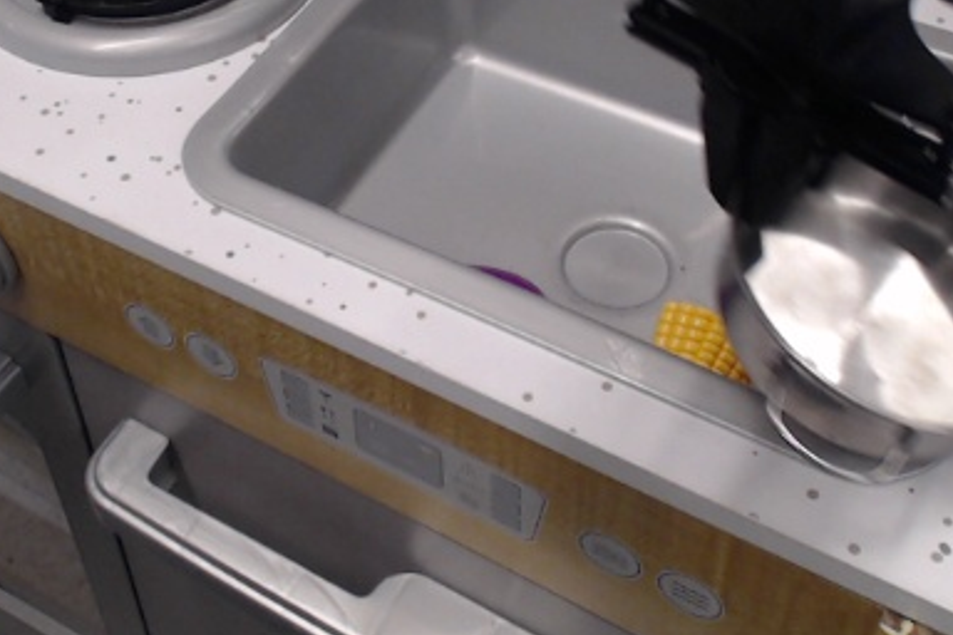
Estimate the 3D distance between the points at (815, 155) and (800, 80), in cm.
2.2
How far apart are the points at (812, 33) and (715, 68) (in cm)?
3.6
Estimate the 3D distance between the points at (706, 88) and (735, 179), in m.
0.036
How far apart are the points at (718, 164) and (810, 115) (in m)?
0.042
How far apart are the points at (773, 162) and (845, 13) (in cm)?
5.3
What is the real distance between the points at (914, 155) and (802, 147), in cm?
2.8
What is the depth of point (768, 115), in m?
0.423
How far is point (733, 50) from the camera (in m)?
0.405
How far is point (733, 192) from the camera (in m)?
0.434
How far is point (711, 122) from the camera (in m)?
0.415
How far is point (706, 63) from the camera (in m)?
0.404
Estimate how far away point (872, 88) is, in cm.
37.4
